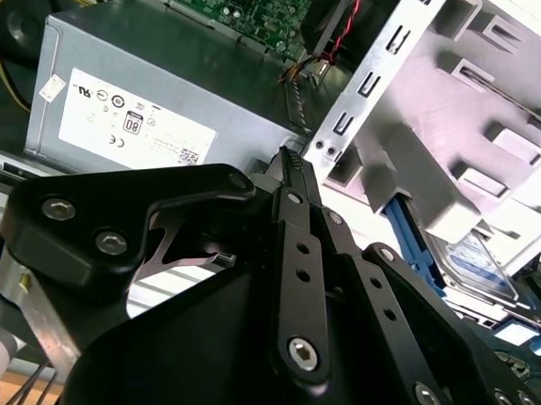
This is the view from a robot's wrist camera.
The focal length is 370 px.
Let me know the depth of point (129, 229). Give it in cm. around 7.8cm
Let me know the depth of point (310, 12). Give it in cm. around 23.7cm
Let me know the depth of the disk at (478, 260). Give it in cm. around 32.3cm
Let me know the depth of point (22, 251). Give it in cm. around 7.1cm
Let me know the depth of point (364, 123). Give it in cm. around 35.6cm
